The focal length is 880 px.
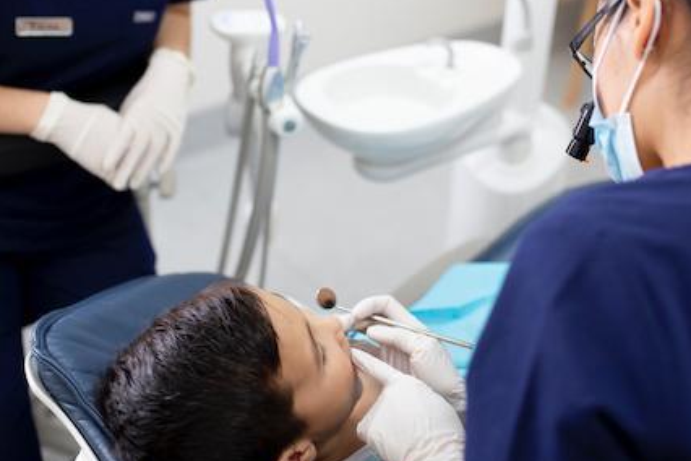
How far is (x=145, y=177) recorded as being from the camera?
1.49 metres

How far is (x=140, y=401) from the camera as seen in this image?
99 cm

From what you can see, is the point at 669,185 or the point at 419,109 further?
the point at 419,109

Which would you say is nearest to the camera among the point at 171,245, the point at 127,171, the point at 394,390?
the point at 394,390

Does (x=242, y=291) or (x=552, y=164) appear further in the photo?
(x=552, y=164)

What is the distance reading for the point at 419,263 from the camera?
2537 mm

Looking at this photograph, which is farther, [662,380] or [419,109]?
[419,109]

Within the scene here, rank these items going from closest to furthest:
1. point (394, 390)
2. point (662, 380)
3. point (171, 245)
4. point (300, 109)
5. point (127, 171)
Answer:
1. point (662, 380)
2. point (394, 390)
3. point (127, 171)
4. point (300, 109)
5. point (171, 245)

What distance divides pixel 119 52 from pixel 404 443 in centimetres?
85

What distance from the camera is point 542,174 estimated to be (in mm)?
2115

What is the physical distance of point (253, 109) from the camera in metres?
1.63

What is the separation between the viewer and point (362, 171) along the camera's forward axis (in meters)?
1.80

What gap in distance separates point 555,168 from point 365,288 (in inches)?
24.5

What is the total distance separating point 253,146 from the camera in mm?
1699

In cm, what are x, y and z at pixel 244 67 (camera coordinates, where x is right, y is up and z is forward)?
(-19, 30, 163)

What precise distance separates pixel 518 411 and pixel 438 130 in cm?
112

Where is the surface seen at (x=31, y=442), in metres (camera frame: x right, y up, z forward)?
(-0.47, -0.32, 1.35)

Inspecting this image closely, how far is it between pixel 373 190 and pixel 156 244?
74 cm

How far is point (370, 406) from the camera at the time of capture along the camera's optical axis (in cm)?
112

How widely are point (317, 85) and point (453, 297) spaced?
610 millimetres

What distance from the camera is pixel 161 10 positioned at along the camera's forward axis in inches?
59.4

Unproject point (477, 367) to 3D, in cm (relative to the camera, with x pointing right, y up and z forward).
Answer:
(11, -11, 71)

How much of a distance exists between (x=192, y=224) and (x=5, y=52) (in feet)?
4.29
